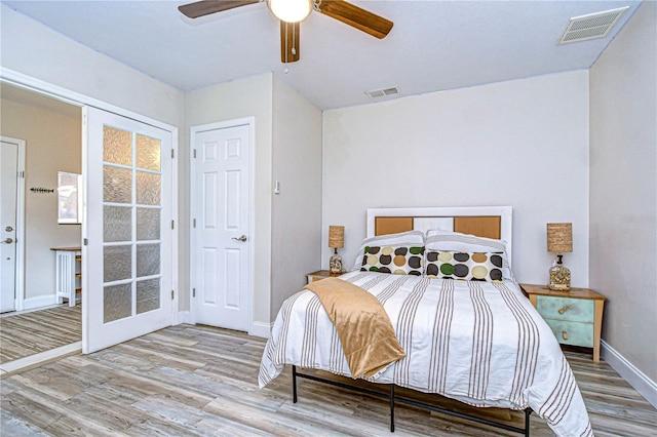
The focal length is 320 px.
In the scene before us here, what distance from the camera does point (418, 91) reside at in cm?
369

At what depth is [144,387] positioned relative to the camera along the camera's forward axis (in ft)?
7.38

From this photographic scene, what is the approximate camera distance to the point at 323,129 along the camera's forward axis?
4336mm

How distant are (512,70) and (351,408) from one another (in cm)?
338

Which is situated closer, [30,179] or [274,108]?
[274,108]

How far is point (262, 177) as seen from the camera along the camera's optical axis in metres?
3.31

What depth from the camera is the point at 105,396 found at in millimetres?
2129

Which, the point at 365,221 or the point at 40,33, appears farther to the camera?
the point at 365,221

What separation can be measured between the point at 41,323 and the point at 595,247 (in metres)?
5.91

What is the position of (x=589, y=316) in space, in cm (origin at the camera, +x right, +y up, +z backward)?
(226, -85, -273)

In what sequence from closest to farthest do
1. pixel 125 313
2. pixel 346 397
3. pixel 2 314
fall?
pixel 346 397 → pixel 125 313 → pixel 2 314

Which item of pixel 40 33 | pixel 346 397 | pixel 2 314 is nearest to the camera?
pixel 346 397

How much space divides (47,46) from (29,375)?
258 centimetres

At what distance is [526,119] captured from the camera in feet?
11.0

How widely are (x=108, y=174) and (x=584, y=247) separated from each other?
15.4 ft

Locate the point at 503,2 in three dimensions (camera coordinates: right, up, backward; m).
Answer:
(1.22, 1.51, -2.20)

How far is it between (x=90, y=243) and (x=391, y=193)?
10.4 ft

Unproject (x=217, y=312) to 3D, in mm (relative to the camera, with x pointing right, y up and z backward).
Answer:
(-1250, -1054, -3547)

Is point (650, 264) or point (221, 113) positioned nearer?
point (650, 264)

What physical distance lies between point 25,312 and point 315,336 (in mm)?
4400

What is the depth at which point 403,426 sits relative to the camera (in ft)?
5.97

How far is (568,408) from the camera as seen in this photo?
1440mm

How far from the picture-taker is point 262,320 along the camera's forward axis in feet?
10.8
